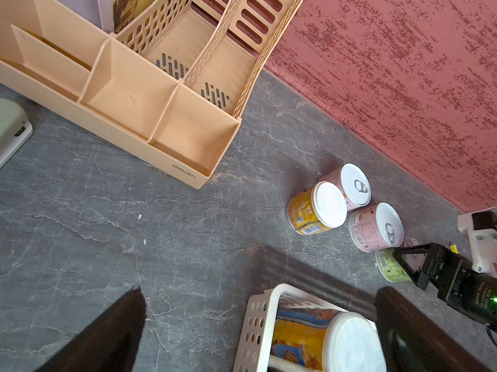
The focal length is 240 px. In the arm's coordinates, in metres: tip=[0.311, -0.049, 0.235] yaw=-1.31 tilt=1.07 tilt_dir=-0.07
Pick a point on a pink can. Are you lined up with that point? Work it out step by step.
Pink can: pixel (375, 224)
Going straight down, the gripper lands at: (156, 304)
Error right in the image ≈ 0.331 m
Error up in the image ≈ 0.116 m
Image right, in the arm's axes = (cos(yaw), sin(yaw)) = (cos(-1.31), sin(-1.31)) = (0.258, -0.966)
Image up, in the arm's axes = (-sin(yaw), cos(yaw)) = (0.966, 0.258)
Move = error right · image right + error up · image up = 0.331 · (0.258, -0.966) + 0.116 · (0.966, 0.258) = (0.197, -0.290) m
New position = tip + move = (0.311, -0.049) + (0.197, -0.290) = (0.508, -0.339) m
Distance to move = √(0.197² + (-0.290)²) = 0.351 m
Lined up (within 0.02 m)? 0.351 ≥ 0.02, so no
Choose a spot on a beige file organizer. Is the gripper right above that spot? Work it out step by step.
Beige file organizer: pixel (187, 110)
Going straight down, the gripper lands at: (156, 304)
Error right in the image ≈ -0.013 m (measured in the arm's xy plane; from this camera angle, the point appears right of the landing spot)
Error up in the image ≈ 0.204 m
Image right, in the arm's axes = (cos(yaw), sin(yaw)) = (cos(-1.31), sin(-1.31)) = (0.258, -0.966)
Image up, in the arm's axes = (-sin(yaw), cos(yaw)) = (0.966, 0.258)
Move = error right · image right + error up · image up = -0.013 · (0.258, -0.966) + 0.204 · (0.966, 0.258) = (0.194, 0.065) m
New position = tip + move = (0.311, -0.049) + (0.194, 0.065) = (0.505, 0.016) m
Distance to move = √(0.194² + 0.065²) = 0.205 m
Lined up (within 0.02 m)? 0.205 ≥ 0.02, so no
